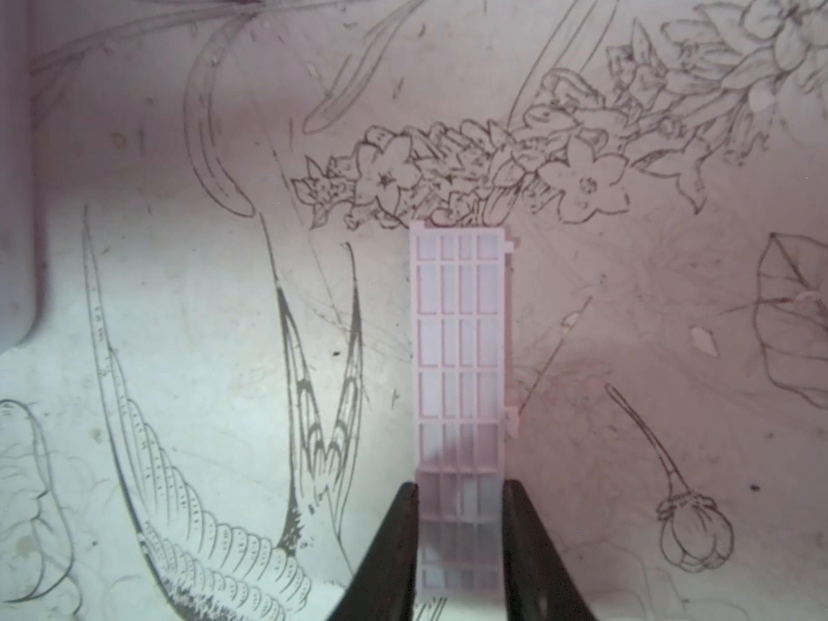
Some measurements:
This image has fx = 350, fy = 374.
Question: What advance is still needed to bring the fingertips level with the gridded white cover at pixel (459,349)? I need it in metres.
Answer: Still 0.016 metres.

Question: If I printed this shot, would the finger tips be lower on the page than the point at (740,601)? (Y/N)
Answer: N.

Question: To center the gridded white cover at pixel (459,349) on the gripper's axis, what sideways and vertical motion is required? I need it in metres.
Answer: It's 0.001 metres left and 0.036 metres up in the gripper's frame.

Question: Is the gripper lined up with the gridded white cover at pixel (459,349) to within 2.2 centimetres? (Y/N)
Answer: N

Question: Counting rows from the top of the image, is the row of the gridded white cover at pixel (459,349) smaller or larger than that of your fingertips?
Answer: The row number is smaller for the gridded white cover at pixel (459,349).

